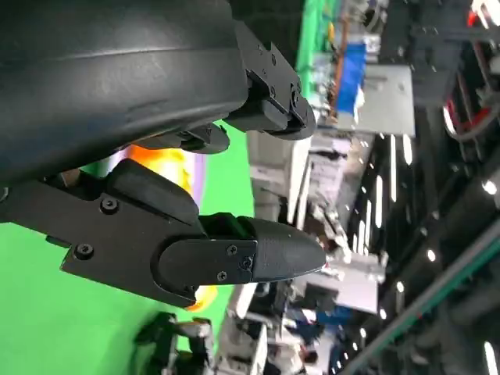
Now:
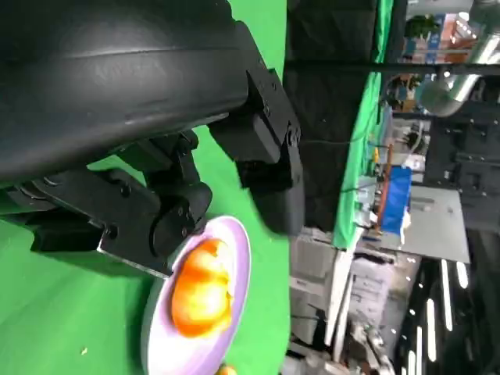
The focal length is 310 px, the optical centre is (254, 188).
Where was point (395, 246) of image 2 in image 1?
[350, 126]
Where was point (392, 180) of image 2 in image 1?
[347, 56]
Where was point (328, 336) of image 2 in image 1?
[290, 215]
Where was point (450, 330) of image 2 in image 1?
[394, 200]
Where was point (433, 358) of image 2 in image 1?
[379, 225]
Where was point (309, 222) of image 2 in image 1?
hidden
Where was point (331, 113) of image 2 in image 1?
out of view
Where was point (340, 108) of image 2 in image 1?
out of view
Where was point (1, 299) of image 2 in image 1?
out of view
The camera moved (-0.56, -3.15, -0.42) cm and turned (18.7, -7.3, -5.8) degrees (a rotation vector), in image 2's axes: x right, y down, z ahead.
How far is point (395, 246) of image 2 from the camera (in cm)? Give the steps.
Match in image 1: (350, 126)
Lens distortion: small
With the camera's turn undone = (350, 126) rotated by (-18.7, 7.3, 5.8) degrees = (396, 240)
Shift in y = 240 - 246 = -6 px, too small to triangulate
Depth by eye ≈ 127.9 cm
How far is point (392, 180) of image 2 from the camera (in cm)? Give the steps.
Match in image 1: (347, 56)
Lens distortion: small
With the camera's turn undone = (347, 56) rotated by (-18.7, 7.3, 5.8) degrees = (391, 172)
Shift in y = 172 - 180 = -8 px, too small to triangulate
Depth by eye ≈ 108.8 cm
